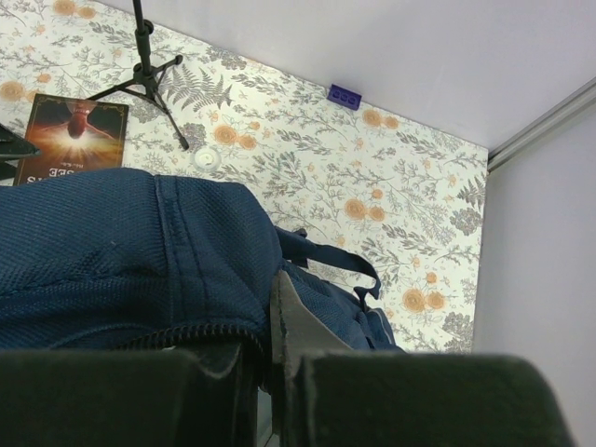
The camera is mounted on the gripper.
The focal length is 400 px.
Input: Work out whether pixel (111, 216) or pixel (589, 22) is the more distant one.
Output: pixel (589, 22)
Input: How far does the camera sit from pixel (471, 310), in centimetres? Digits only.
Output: 71.0
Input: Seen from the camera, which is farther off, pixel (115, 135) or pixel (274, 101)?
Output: pixel (274, 101)
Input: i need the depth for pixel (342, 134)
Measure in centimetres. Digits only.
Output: 77.0
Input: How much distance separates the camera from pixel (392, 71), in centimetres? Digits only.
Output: 73.1
